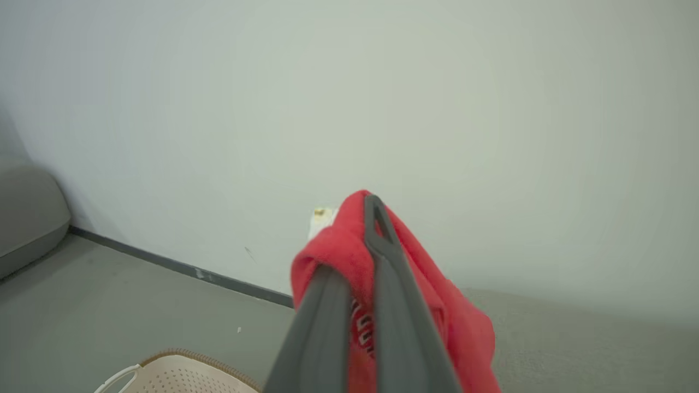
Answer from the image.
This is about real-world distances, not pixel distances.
### How far apart, point to point, are the spot at pixel (255, 186) and the spot at pixel (457, 135)?
roughly 46.1 cm

### How far apart, point to point, are the spot at pixel (207, 285) and the spot at pixel (641, 37)?
roughly 108.5 cm

### How far apart, point to point, are the spot at pixel (637, 179) and the spot at pixel (187, 340)?
roughly 96.7 cm

### Let me know the depth of the spot at pixel (641, 37).
roughly 30.2 cm

### What's the z-distance of the spot at pixel (187, 340) from the camera?
roughly 68.1 cm

### Which would the camera see as farther away: the spot at pixel (255, 186) or the spot at pixel (457, 135)?
the spot at pixel (255, 186)

